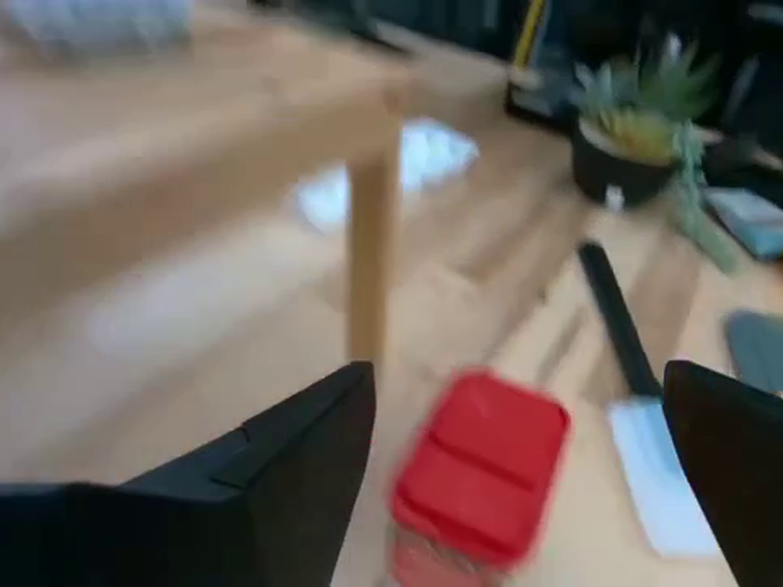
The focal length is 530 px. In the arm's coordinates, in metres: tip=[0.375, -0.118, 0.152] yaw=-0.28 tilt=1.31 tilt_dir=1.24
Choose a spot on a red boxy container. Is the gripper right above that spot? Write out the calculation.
Red boxy container: pixel (475, 481)
Spot straight below the gripper: (454, 554)
Error right in the picture ~ 0.005 m
Error up in the picture ~ 0.021 m
Picture right, in the arm's axes = (cos(yaw), sin(yaw)) = (cos(-0.28), sin(-0.28)) = (0.961, -0.276)
Picture up, in the arm's axes = (-sin(yaw), cos(yaw)) = (0.276, 0.961)
Move = error right * picture right + error up * picture up = 0.005 * (0.961, -0.276) + 0.021 * (0.276, 0.961) = (0.011, 0.019) m
Target = tip + move = (0.375, -0.118) + (0.011, 0.019) = (0.386, -0.099) m
Length of the move = sqrt(0.011**2 + 0.019**2) = 0.022 m
Lined up (within 0.02 m)? 0.022 >= 0.02, so no
